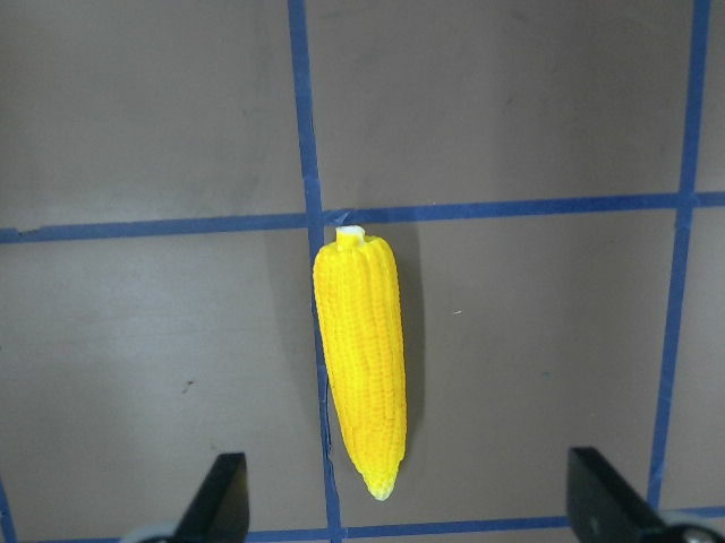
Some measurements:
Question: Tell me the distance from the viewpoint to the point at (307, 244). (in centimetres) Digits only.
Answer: 33.7

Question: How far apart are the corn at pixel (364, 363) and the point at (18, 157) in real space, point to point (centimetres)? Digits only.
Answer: 24.6

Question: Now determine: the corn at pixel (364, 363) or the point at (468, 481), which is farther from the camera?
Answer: point at (468, 481)

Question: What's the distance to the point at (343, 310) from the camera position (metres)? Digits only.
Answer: 0.300

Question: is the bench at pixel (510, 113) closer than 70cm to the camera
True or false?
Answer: True

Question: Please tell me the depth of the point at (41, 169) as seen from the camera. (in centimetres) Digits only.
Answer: 32.1

